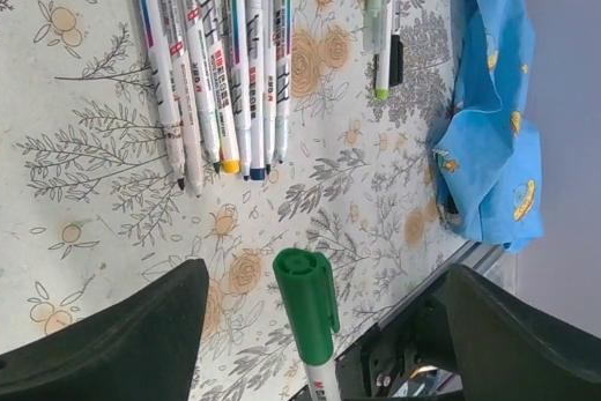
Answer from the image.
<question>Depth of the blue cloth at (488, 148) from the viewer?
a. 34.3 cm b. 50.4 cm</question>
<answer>b.</answer>
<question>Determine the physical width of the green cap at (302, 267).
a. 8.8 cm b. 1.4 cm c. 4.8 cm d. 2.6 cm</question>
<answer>b.</answer>
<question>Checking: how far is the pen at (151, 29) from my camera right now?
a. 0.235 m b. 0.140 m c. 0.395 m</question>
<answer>a.</answer>
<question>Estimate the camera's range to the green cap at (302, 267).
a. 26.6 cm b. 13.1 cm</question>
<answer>b.</answer>
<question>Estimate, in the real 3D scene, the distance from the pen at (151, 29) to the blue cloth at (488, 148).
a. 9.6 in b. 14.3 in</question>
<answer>b.</answer>
